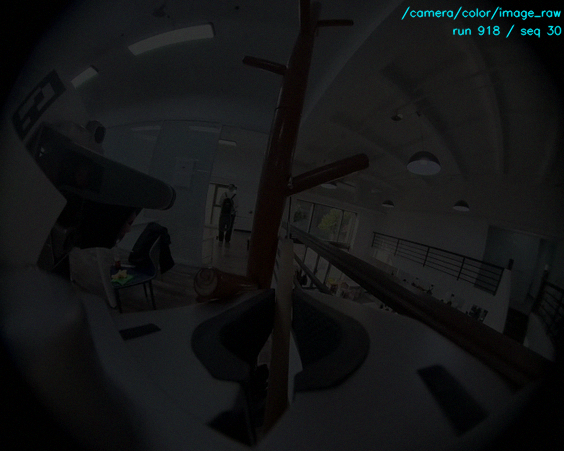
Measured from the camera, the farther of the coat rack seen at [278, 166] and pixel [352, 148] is pixel [352, 148].
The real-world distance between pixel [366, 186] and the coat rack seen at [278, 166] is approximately 19.0 ft.
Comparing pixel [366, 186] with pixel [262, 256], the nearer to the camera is pixel [262, 256].
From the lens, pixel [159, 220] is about 5.6 ft away.
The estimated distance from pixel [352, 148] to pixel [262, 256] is 14.4 ft.
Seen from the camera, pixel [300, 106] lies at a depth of 0.4 ft.
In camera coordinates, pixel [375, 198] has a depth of 15.7 ft.
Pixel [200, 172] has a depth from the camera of 5.9 ft.
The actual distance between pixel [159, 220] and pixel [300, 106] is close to 8.5 ft.
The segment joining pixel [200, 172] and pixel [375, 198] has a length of 19.3 ft.
